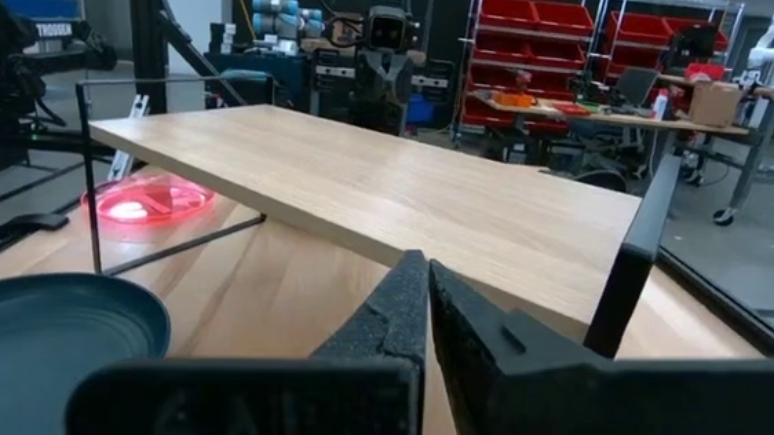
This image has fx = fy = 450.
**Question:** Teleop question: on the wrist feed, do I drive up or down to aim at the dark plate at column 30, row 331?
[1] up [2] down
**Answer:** [2]

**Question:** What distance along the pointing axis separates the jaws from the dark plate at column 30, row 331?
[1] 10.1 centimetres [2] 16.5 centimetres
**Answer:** [2]

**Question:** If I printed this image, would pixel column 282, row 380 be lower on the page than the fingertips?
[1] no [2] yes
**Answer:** [2]

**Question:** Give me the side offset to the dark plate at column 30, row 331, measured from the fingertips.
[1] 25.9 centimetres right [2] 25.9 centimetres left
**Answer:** [2]

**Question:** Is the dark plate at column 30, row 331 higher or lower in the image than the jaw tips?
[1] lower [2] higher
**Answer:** [1]

